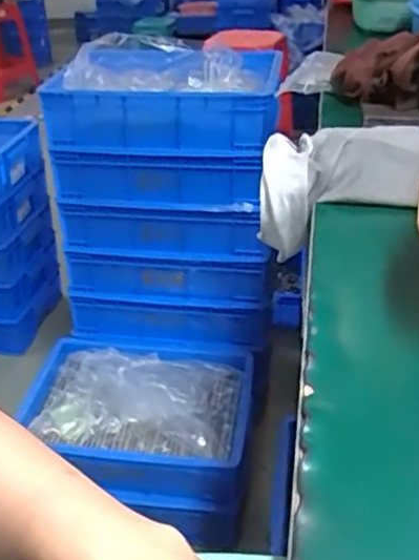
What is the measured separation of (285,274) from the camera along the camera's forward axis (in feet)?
6.08

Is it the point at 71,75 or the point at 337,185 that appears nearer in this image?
the point at 337,185

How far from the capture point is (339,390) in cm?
42.1

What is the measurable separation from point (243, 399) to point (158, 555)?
3.196 ft

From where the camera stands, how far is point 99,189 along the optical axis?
1.18m

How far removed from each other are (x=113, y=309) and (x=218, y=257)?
9.80 inches

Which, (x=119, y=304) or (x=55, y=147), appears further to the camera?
(x=119, y=304)

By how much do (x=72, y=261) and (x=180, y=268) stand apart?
20.7cm

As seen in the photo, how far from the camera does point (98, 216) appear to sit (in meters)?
1.21

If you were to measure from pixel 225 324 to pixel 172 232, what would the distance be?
22.9 centimetres

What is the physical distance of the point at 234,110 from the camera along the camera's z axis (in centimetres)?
107.9

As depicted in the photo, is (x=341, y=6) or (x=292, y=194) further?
(x=341, y=6)

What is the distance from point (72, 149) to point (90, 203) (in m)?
0.10

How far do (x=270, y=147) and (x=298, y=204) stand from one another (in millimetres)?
69

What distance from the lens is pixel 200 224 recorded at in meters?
1.20

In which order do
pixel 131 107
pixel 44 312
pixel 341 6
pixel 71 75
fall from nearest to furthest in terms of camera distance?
pixel 131 107, pixel 71 75, pixel 341 6, pixel 44 312

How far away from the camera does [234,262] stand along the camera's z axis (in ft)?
4.05

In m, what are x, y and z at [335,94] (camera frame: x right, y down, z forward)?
(0.176, -0.261, 0.937)

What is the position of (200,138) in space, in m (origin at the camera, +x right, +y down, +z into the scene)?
(-0.016, -0.241, 1.126)

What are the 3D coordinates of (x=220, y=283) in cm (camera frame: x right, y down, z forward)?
(2.0, 0.6, 128.2)

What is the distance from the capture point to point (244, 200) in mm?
1156

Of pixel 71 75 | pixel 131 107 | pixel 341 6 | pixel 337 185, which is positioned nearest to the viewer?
pixel 337 185

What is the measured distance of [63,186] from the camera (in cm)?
118.7
